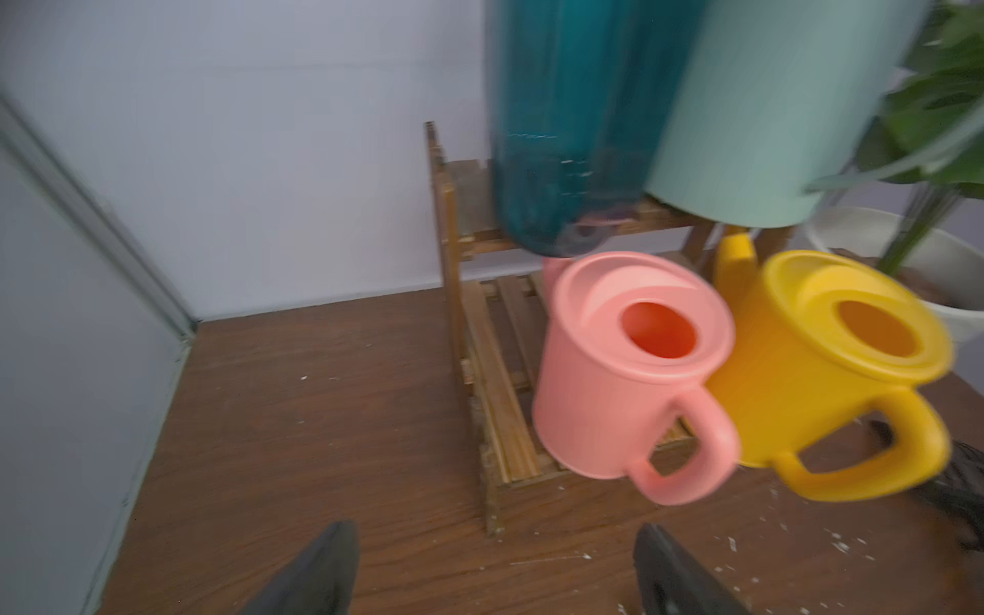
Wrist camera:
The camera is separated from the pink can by 20 centimeters.
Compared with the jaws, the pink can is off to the right.
